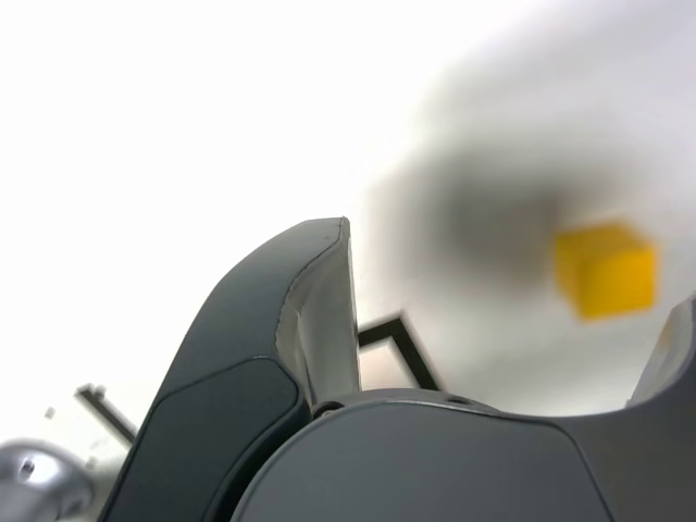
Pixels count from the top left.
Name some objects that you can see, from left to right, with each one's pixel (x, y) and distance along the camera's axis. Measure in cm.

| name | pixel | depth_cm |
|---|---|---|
| silver metal object | [40, 482] | 39.4 |
| yellow cube | [607, 270] | 23.1 |

